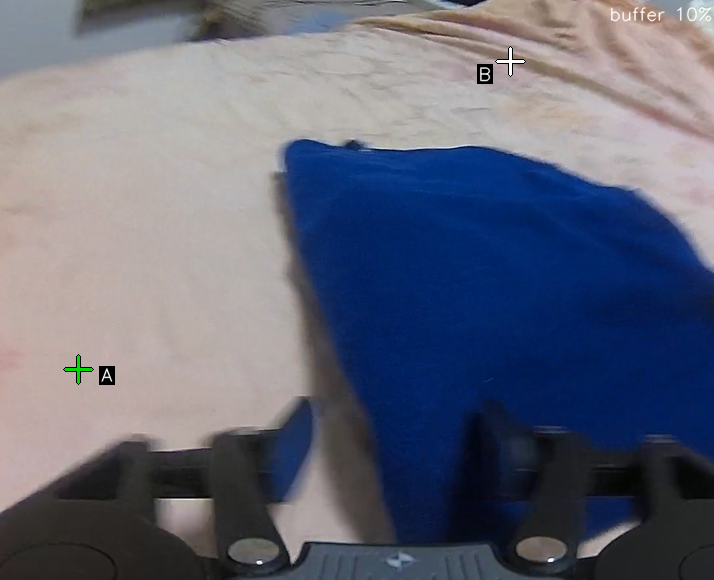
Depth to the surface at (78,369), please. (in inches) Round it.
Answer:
8 in
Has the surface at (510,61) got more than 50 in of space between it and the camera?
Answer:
No
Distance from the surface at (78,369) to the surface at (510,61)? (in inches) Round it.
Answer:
23 in
